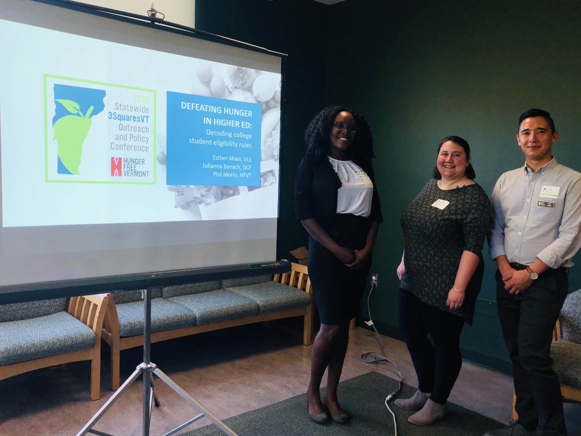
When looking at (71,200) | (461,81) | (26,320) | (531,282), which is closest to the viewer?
(71,200)

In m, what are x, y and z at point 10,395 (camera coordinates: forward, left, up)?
(2.48, 1.56, -0.99)

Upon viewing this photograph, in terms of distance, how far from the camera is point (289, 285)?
149 inches

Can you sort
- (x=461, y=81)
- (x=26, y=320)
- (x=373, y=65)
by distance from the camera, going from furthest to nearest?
(x=373, y=65)
(x=461, y=81)
(x=26, y=320)

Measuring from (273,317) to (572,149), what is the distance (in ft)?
7.46

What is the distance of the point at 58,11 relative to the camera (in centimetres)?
154

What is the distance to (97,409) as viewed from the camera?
2.37m

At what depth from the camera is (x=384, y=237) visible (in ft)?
12.5

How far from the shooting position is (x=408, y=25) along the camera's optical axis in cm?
357

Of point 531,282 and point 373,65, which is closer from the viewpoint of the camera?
point 531,282

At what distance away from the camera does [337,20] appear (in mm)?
4137

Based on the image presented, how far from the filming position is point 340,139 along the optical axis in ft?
6.95

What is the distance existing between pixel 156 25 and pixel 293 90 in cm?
235

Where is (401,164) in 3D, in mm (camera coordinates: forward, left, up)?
(3691, -923, 442)

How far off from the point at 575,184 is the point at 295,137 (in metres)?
2.56

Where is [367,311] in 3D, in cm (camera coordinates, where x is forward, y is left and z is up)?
(399, -69, -84)

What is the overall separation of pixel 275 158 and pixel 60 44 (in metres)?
1.01

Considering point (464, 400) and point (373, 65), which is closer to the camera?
point (464, 400)

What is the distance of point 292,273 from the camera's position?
12.4 feet

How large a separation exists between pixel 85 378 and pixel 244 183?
171cm

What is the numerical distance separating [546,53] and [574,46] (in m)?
0.15

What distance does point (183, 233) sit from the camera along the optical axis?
6.14 ft

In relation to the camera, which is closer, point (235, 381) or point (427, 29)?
point (235, 381)
